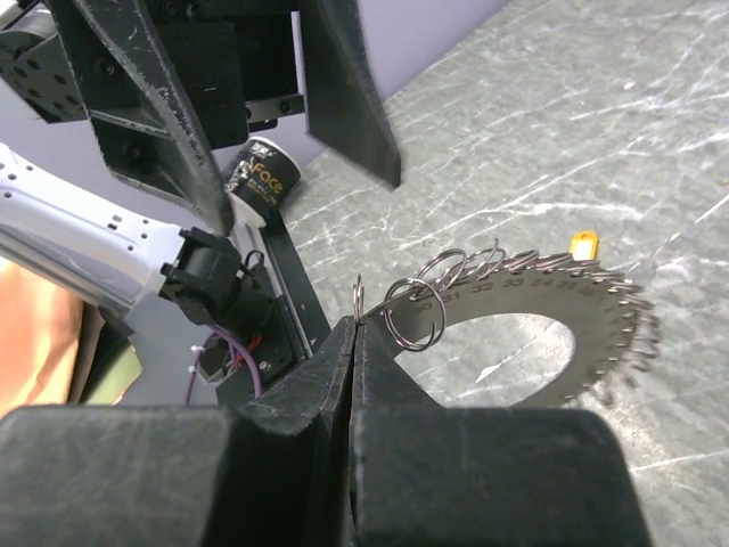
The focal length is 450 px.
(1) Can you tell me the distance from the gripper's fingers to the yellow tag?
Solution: ~13.1 in
